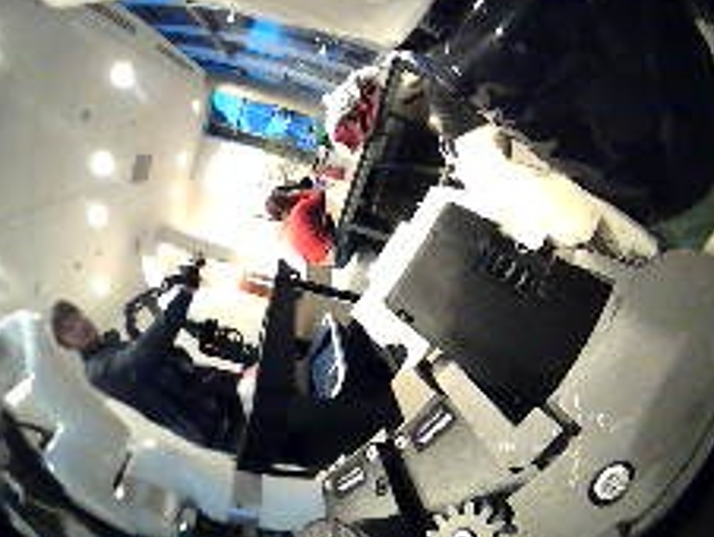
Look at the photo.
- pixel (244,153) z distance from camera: 5.38 m.
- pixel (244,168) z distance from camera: 5.46 m.
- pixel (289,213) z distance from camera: 2.00 m.
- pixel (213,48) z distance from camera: 2.94 m.
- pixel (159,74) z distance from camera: 2.56 m.
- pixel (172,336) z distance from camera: 0.90 m.
